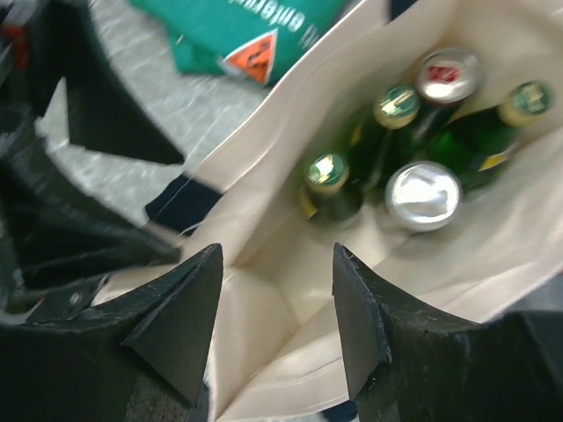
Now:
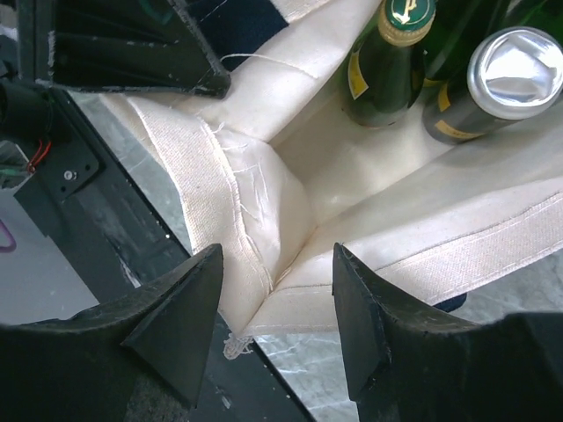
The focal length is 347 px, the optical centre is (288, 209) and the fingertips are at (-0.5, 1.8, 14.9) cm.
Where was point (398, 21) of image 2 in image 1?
[316, 181]
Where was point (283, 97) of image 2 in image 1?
[233, 234]
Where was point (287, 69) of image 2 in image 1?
[231, 217]
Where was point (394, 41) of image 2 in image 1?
[320, 192]
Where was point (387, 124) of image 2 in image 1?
[343, 229]
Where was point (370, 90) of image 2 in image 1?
[320, 211]
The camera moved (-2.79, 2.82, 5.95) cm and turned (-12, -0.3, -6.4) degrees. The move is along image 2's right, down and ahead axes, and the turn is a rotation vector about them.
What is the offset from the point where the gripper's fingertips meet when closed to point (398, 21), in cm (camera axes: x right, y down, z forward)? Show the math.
In image 1: (316, 181)
Lens distortion: small
With the camera's turn undone = (316, 181) rotated by (12, 0.3, 6.4) degrees = (326, 109)
Disparity in y = 109 − 21 = 88 px
Pixels from centre = 109 − 209 = -100 px
Depth = (focal length × move down − pixels from centre × move ahead) / disparity = (347 × 2.82 − (-100) × 5.95) / 88 = (978.54 − (-595)) / 88 = 1573.54 / 88 = 17.9 cm
Right of the camera ≈ 5.7 cm
Down from the camera ≈ -9.9 cm
From the fingertips = (right, down, depth) − fingertips = (5.7, -9.9, 17.9) − (-0.5, 1.8, 14.9) = (6.2, -11.7, 3.0) cm
If I closed now, would that point be between the fingertips? no
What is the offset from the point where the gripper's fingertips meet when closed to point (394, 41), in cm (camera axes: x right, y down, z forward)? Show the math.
In image 1: (320, 192)
Lens distortion: small
With the camera's turn undone = (320, 192) rotated by (12, 0.3, 6.4) degrees = (329, 121)
Disparity in y = 121 − 41 = 80 px
Pixels from centre = 121 − 209 = -88 px
Depth = (focal length × move down − pixels from centre × move ahead) / disparity = (347 × 2.82 − (-88) × 5.95) / 80 = (978.54 − (-523.6)) / 80 = 1502.14 / 80 = 18.8 cm
Right of the camera = (x − centre x) × depth / focal length = (394 − 288) × 18.8 / 347 = 5.7 cm
Down from the camera = (y − centre y) × depth / focal length = (41 − 209) × 18.8 / 347 = -9.1 cm
From the fingertips = (right, down, depth) − fingertips = (5.7, -9.1, 18.8) − (-0.5, 1.8, 14.9) = (6.2, -10.9, 3.9) cm
If I closed now, would that point be between the fingertips? no
